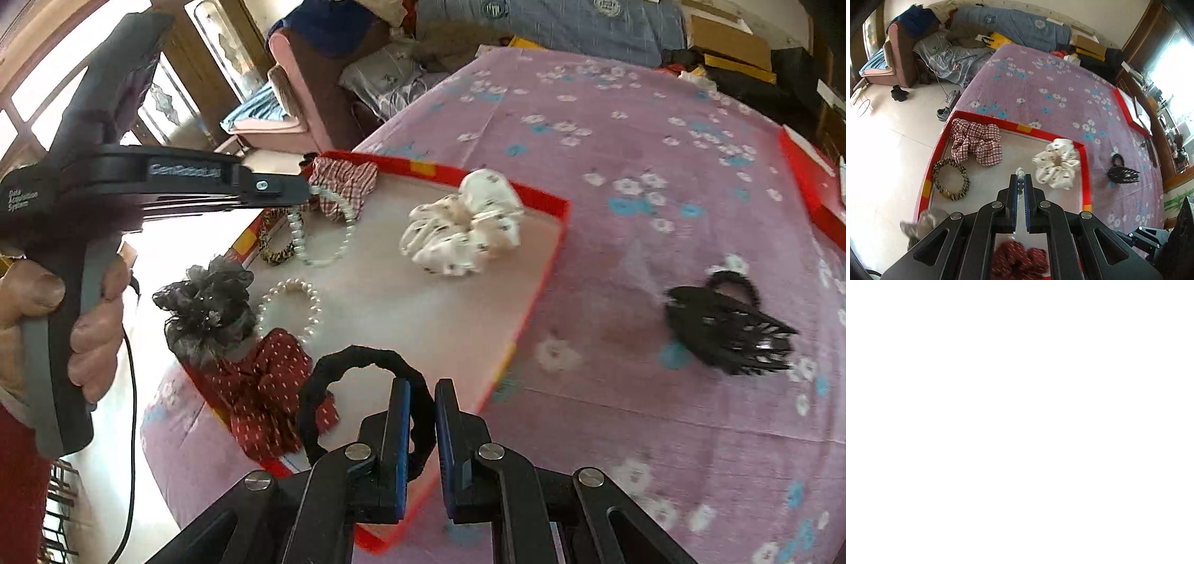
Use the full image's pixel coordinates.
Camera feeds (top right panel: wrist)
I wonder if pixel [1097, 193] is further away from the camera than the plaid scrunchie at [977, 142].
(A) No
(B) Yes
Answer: B
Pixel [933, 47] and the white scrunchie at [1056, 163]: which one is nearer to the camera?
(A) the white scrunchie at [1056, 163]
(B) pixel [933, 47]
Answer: A
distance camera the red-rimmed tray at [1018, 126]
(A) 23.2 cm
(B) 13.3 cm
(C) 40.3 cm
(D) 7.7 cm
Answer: A
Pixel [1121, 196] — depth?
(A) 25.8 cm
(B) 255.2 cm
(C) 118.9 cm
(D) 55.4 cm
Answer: A
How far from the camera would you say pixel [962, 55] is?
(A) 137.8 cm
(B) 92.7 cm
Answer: B
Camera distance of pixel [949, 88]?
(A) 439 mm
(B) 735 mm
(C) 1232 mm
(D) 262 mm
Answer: C
